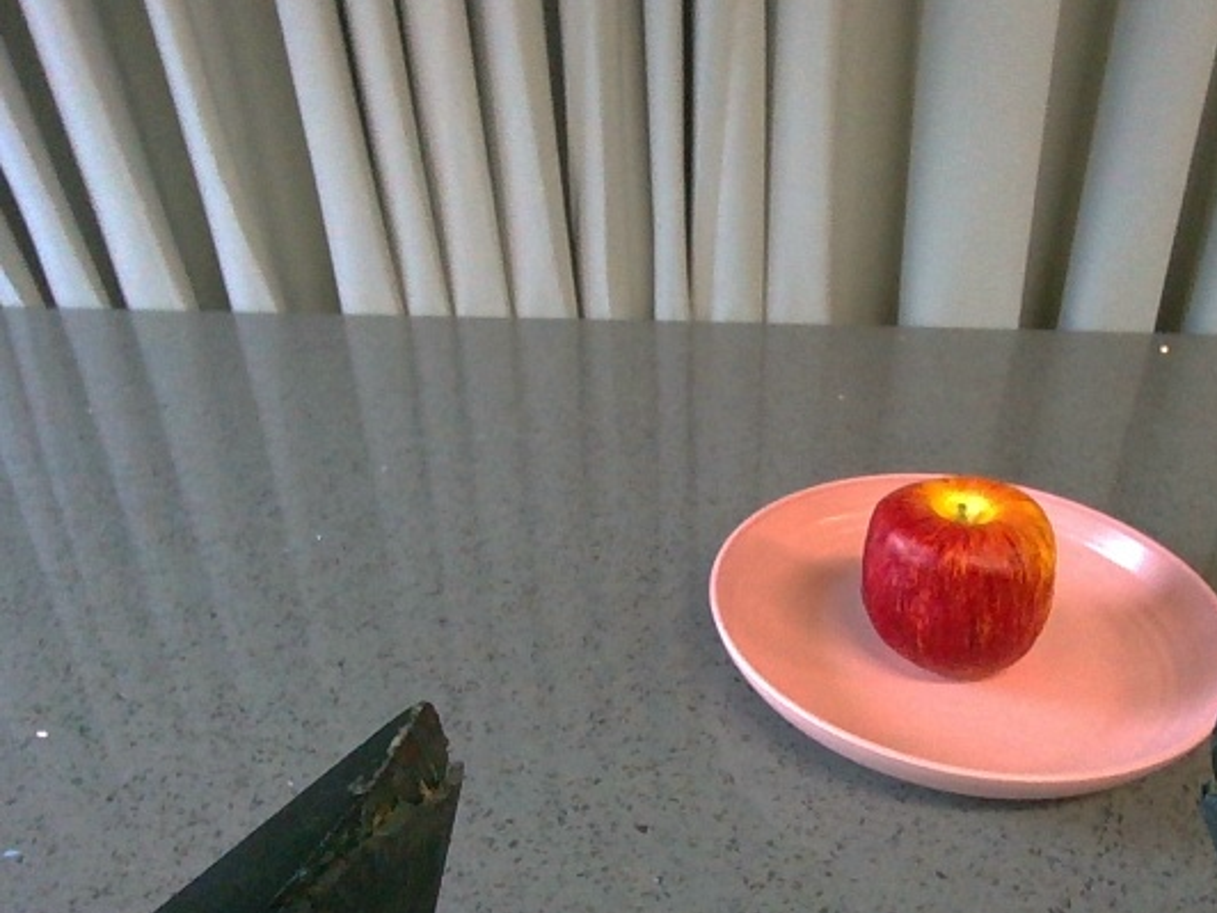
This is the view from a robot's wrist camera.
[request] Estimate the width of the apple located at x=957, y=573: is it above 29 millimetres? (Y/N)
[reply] Y
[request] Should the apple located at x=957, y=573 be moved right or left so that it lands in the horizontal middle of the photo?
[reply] Left
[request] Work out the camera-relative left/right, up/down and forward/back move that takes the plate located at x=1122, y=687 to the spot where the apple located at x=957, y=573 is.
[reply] Left 69 millimetres, up 44 millimetres, back 32 millimetres
